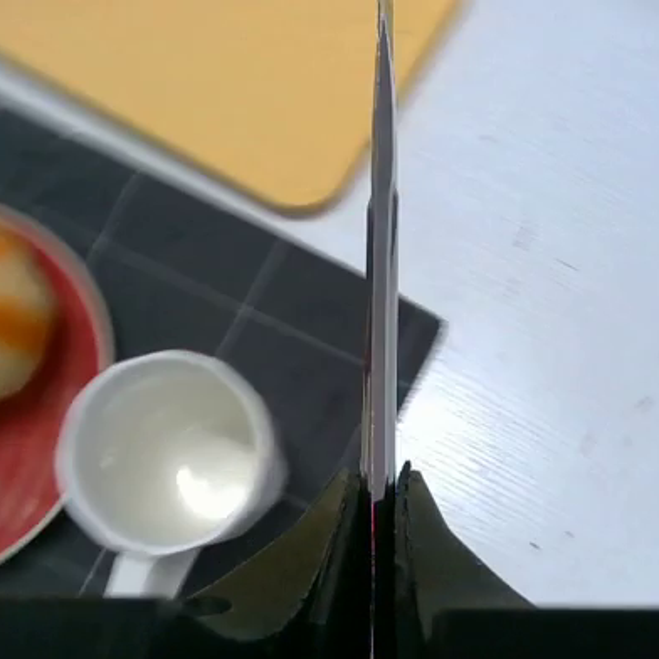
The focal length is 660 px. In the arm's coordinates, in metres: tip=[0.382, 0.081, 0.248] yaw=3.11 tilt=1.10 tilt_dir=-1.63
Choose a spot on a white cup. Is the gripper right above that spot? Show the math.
White cup: at (167, 461)
Spot straight below the gripper: (375, 527)
Offset right in the image ≈ -0.099 m
Offset up in the image ≈ 0.027 m
Image right, in the arm's axes = (cos(yaw), sin(yaw)) = (cos(3.11), sin(3.11)) = (-1.000, 0.032)
Image up, in the arm's axes = (-sin(yaw), cos(yaw)) = (-0.032, -1.000)
Move = offset right · image right + offset up · image up = -0.099 · (-1.000, 0.032) + 0.027 · (-0.032, -1.000) = (0.098, -0.030) m
Target = tip + move = (0.382, 0.081) + (0.098, -0.030) = (0.480, 0.051) m
Distance to move = √(0.098² + (-0.030)²) = 0.102 m
Lined up (within 0.02 m)? 0.102 ≥ 0.02, so no
